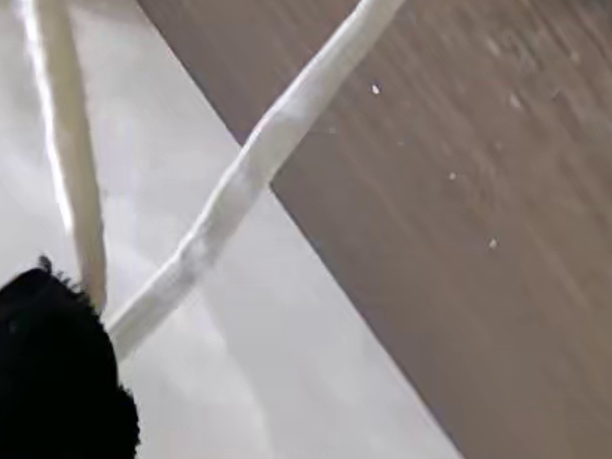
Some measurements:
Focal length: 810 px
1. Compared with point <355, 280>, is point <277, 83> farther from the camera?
No.
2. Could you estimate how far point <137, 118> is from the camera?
0.508 m.
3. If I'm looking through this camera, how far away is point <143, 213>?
0.508 m.
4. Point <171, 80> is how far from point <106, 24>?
0.054 m.
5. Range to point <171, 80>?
0.512 m.
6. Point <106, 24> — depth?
0.507 m.
